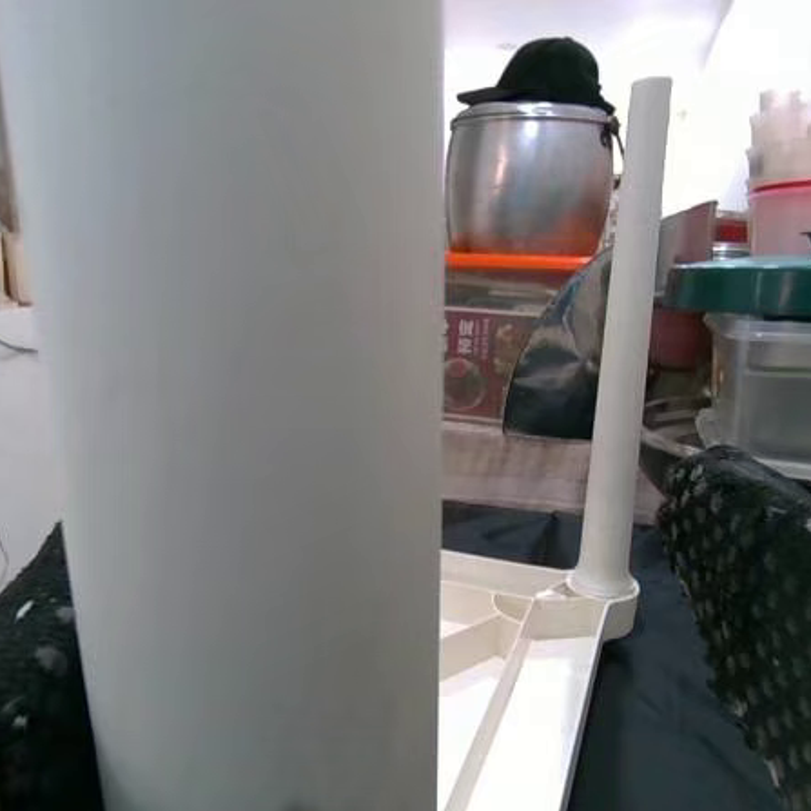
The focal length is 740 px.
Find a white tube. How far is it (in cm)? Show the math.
Pixel: (599, 576)
Endpoints: (601, 595), (639, 80)
Apparent span = √((639 − 601)² + (595 − 80)²) = 516 px
Real span ≈ 29.2 cm
Distance = focal length × real span / apparent span = 740 × 29.2 / 516 = 41.9 cm
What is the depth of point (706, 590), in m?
0.09
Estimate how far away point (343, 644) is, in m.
0.06
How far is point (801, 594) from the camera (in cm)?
7.1
